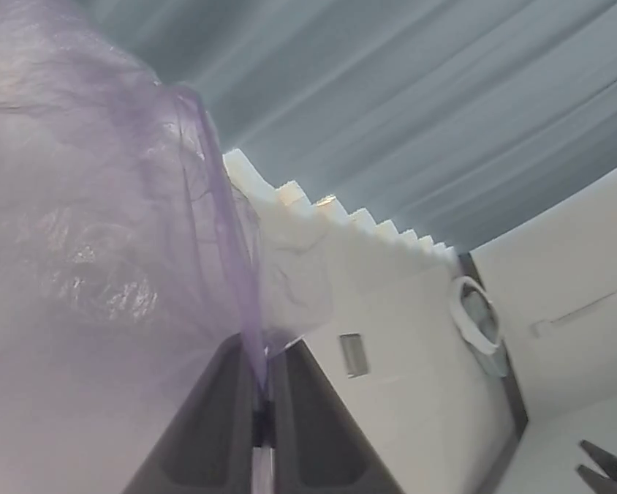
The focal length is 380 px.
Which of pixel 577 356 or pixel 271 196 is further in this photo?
pixel 577 356

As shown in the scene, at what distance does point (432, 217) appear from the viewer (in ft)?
5.089

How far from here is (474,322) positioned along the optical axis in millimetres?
1856

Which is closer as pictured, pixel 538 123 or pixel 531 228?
pixel 538 123

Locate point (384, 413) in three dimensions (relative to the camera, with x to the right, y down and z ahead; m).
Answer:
(0.219, 0.479, 1.092)

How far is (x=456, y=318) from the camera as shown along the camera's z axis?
1.781 meters

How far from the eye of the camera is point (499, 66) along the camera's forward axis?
803 millimetres

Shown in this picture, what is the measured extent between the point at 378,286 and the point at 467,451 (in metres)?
0.746

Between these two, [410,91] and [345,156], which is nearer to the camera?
[410,91]

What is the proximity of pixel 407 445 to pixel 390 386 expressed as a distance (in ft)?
0.610

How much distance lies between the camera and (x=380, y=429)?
41.33 inches

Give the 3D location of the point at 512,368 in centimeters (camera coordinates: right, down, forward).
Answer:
(110.3, 69.6, 200.1)

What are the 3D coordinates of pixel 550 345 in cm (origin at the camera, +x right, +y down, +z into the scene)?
(127.8, 57.5, 190.8)

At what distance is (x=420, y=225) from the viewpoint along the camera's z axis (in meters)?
1.590

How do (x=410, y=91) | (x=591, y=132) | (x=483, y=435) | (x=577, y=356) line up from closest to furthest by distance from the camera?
(x=410, y=91)
(x=591, y=132)
(x=483, y=435)
(x=577, y=356)

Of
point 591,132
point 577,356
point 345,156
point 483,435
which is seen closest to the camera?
point 345,156

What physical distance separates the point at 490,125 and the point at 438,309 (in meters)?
0.911

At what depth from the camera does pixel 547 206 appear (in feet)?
6.144

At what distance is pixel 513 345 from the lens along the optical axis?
2009 millimetres

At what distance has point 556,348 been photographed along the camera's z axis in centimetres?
189.4

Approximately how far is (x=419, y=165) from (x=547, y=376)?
1.531 meters

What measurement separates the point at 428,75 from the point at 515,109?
427mm

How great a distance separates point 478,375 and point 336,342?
3.513 feet
